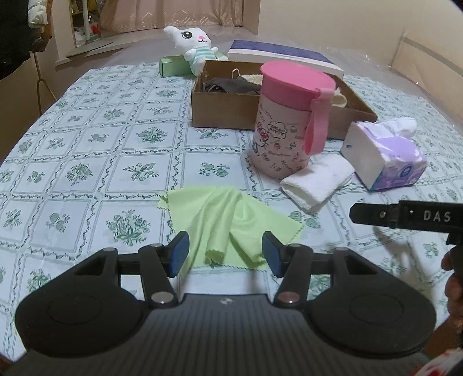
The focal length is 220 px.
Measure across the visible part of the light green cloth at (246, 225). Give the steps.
Actual size ≈ 13.8 cm
Edge pixels: (174, 230), (299, 223)
Apparent size = √((299 - 174)² + (230 - 223)²) = 125 px
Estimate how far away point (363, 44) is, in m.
1.15
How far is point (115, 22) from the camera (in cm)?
144.7
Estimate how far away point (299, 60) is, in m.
0.53
